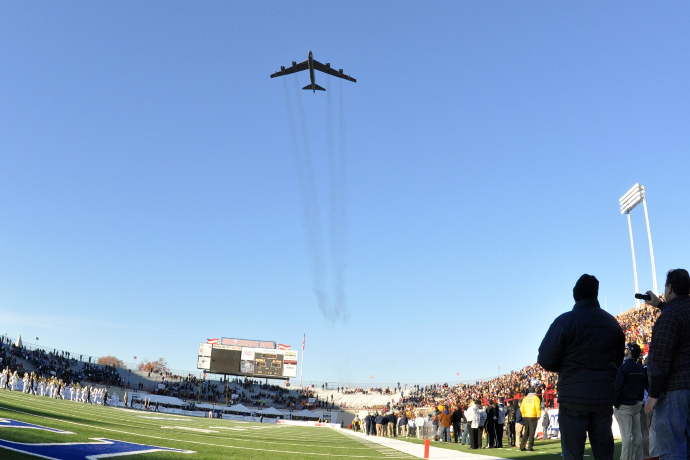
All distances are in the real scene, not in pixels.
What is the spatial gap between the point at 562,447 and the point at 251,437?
46.6ft

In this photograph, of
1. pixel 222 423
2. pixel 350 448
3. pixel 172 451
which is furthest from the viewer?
pixel 222 423

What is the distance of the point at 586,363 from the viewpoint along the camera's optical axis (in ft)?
15.8

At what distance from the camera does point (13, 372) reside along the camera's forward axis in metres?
46.1

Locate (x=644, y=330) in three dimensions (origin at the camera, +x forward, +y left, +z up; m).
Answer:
(38.15, -20.13, -6.75)

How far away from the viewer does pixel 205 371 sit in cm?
7200

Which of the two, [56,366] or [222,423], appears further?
[56,366]

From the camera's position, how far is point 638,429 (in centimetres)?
964

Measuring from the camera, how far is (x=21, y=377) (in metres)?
47.8

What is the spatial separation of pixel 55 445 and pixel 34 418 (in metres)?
6.38

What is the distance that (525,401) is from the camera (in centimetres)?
1531

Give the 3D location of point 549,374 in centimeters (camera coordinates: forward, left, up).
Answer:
(3949, -1426, -1008)

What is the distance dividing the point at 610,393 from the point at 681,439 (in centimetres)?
121

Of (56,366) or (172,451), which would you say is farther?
(56,366)

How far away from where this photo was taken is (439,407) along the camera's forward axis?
27309 mm

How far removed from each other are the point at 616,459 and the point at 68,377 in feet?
205

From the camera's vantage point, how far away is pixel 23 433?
903 cm

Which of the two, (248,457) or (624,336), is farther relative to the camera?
(248,457)

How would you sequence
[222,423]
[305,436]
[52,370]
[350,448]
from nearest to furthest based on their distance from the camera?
[350,448], [305,436], [222,423], [52,370]

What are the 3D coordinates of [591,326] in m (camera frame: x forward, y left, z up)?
(4.86, -2.11, -0.83)

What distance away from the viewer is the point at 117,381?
2864 inches

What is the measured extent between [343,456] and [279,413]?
180 feet

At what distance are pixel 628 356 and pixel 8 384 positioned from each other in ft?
140
